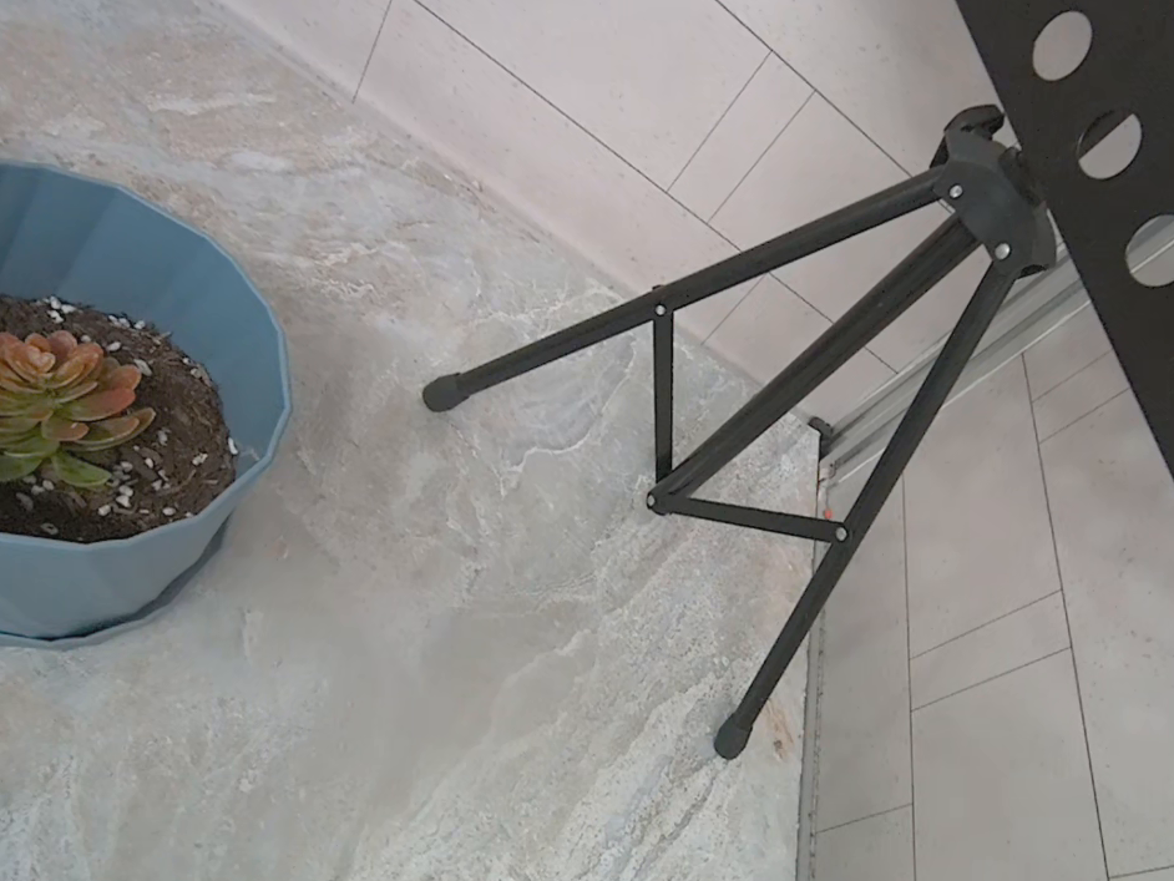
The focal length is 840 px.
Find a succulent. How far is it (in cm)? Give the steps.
Position in the image: (45, 394)
Edge pixels: (29, 475), (38, 336)
Span in the image = √((38 - 29)² + (475 - 336)²) = 139 px
True span ≈ 4.7 cm
Distance from the camera = focal length · true span / span in the image = 840 · 4.7 / 139 = 28.4 cm
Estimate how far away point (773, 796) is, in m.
0.528
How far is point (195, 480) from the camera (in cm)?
34.1
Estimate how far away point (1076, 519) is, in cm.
53.0
